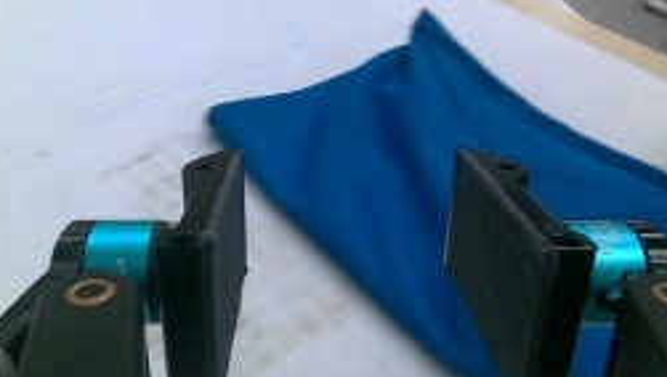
Would you say the point at <309, 293> sits under 20 in away from the camera? Answer yes or no.
yes
What's the camera's distance to the point at <354, 189>?
~10.8 in
Is the point at <35, 165> more in the foreground than the point at <309, 51>? Answer yes or no.
yes
What is the distance between the camera and the point at <150, 33>?
~14.2 in
Estimate the camera's range to the point at <434, 123>.
~13.0 in
How long would a straight line from the point at <556, 171> to the point at <354, 189> be?
~4.7 in
